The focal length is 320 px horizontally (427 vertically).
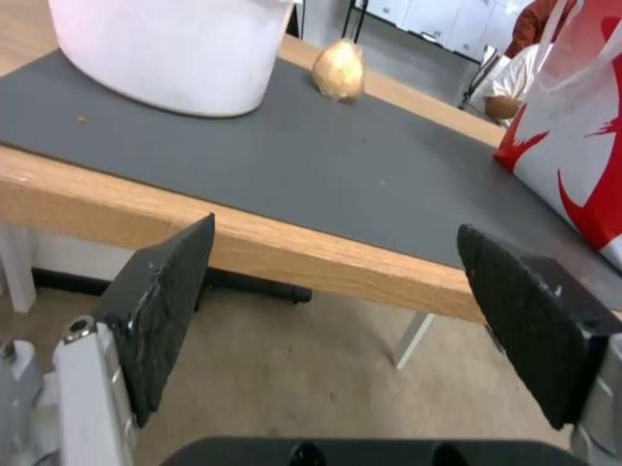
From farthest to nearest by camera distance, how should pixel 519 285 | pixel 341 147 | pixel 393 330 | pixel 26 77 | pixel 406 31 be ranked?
1. pixel 406 31
2. pixel 393 330
3. pixel 341 147
4. pixel 26 77
5. pixel 519 285

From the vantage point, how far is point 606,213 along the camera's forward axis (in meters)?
0.38

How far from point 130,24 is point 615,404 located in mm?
299

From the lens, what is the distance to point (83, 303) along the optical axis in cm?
102.0

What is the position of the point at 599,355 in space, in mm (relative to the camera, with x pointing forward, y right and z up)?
(72, 67, -21)

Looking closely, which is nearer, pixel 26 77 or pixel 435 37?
pixel 26 77

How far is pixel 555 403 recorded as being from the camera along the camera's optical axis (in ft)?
0.26

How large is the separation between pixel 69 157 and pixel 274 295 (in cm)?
109.6

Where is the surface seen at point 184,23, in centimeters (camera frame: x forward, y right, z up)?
(23.9, -9.6, 12.1)

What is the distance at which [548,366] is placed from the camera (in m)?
0.08

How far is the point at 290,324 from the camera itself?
122.2 cm

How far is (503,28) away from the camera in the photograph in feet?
9.68

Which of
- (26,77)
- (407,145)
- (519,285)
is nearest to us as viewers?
(519,285)

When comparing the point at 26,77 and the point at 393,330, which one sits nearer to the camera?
the point at 26,77

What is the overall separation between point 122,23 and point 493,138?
759 millimetres

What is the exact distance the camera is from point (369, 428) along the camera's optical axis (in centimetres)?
105.3

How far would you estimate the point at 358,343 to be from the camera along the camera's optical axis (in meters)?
1.27

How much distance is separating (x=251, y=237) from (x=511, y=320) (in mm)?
167

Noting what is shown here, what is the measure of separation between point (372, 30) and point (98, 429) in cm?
325.0

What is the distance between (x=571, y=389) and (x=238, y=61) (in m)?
0.28

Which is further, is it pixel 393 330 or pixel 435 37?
pixel 435 37

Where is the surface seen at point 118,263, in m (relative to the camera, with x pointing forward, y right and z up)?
(1.041, -0.639, -0.072)

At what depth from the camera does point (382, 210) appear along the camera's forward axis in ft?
1.00
